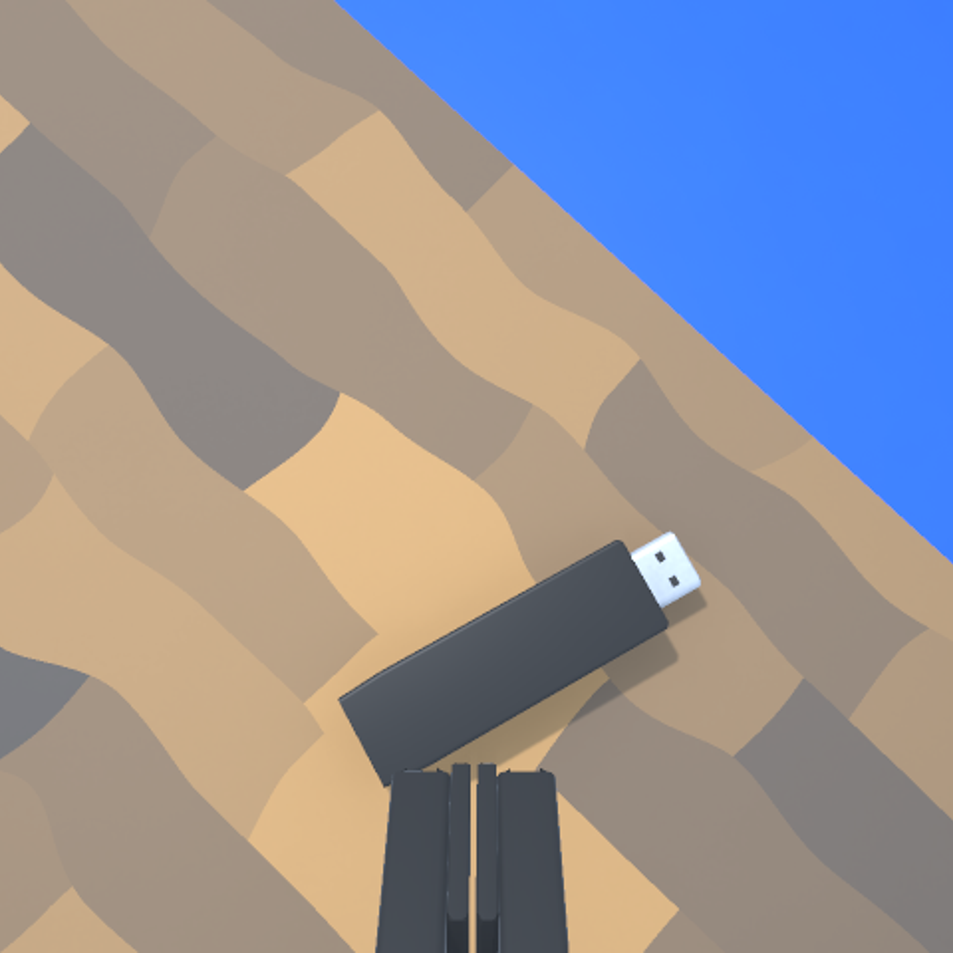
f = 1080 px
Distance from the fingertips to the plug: 3 centimetres.
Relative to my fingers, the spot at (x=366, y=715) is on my left.
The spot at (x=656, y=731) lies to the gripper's right.
